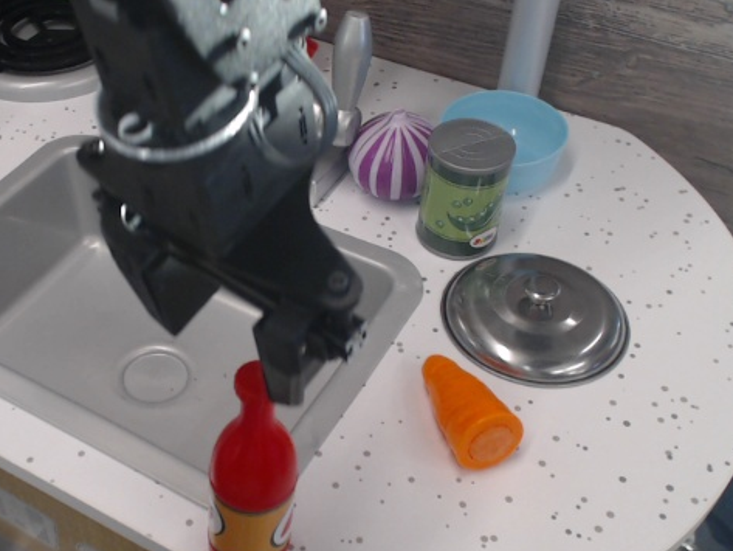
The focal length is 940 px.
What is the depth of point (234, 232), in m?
0.254
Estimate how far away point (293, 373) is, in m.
0.271
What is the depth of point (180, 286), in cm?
32.3
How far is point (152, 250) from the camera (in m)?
0.299
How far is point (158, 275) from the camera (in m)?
0.309
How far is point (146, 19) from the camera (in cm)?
19.4
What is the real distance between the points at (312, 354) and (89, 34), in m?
0.110
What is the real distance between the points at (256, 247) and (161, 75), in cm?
6.8
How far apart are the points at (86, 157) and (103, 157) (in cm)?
0.5
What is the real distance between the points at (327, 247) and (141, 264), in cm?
7.1
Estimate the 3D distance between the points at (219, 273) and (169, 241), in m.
0.023
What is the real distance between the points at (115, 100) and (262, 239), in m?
0.057
